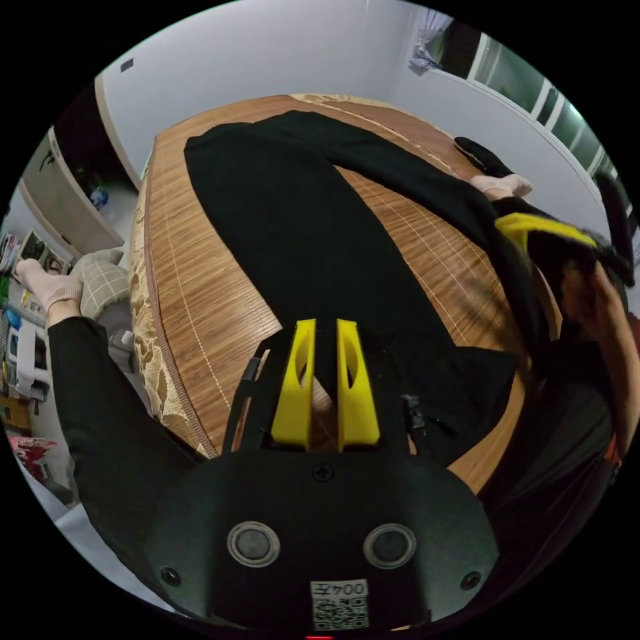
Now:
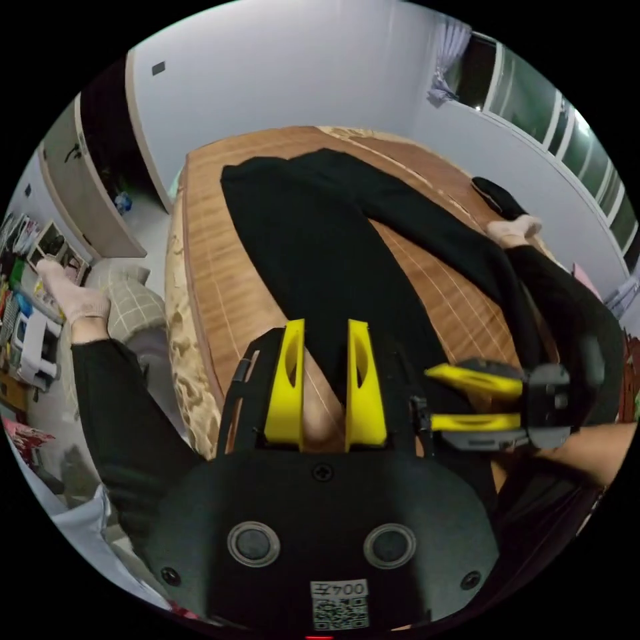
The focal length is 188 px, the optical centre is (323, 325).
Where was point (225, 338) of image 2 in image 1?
[174, 287]
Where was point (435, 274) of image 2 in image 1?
[407, 212]
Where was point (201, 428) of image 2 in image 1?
[153, 385]
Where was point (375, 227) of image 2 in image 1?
[341, 172]
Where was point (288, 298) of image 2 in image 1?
[238, 240]
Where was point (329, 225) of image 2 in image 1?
[288, 171]
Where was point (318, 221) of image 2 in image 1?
[276, 169]
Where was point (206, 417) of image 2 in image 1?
[156, 372]
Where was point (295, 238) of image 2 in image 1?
[250, 186]
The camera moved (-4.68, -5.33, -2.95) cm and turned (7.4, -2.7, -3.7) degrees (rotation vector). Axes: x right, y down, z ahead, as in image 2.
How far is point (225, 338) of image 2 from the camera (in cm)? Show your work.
Same point in image 1: (174, 287)
Lens distortion: too large to triangulate
Estimated depth ≈ 24.4 cm
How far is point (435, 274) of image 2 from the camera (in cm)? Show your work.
Same point in image 1: (407, 212)
Lens distortion: too large to triangulate
Estimated depth ≈ 33.9 cm
